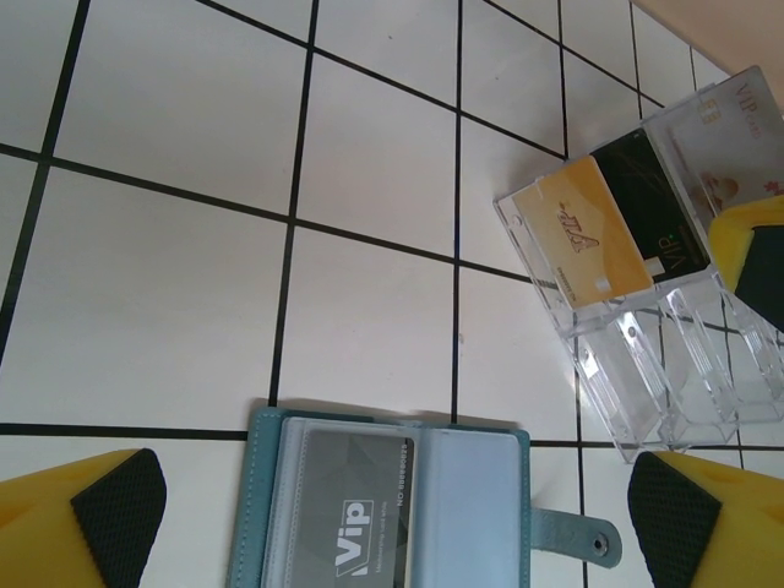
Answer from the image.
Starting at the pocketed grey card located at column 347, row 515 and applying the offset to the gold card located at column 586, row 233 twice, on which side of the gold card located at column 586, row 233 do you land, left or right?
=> right
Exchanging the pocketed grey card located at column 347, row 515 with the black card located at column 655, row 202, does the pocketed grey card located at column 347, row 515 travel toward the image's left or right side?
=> right
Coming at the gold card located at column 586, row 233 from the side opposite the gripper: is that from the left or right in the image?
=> right
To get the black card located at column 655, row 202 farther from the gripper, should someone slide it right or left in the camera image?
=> right
